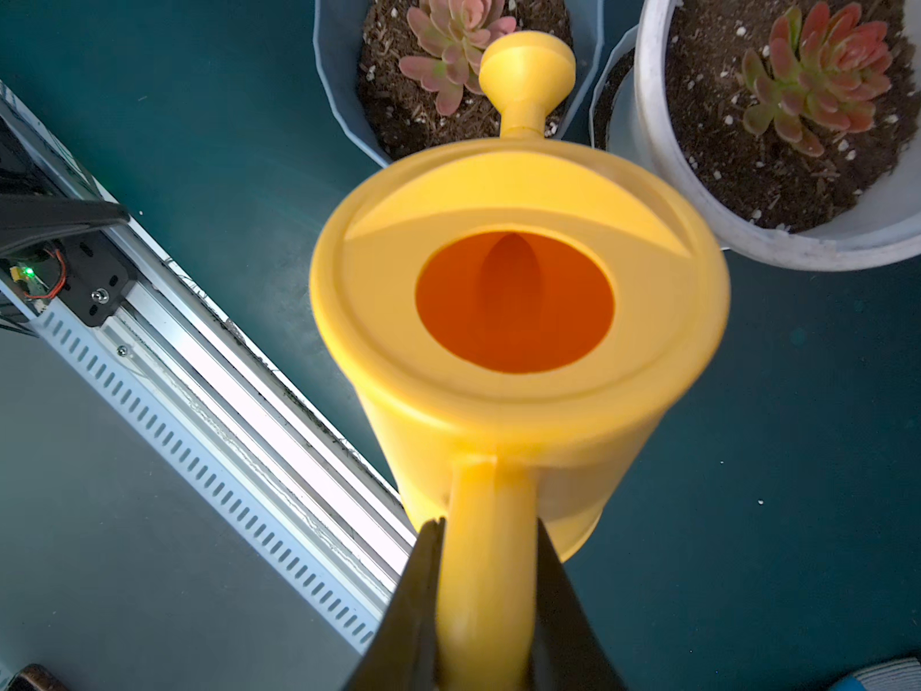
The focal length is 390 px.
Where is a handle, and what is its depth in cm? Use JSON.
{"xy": [487, 562], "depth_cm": 5.7}
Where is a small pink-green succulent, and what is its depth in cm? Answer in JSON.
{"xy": [457, 27], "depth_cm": 20.1}
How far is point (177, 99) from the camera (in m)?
0.331
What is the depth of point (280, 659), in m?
0.398
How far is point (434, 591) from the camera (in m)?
0.059
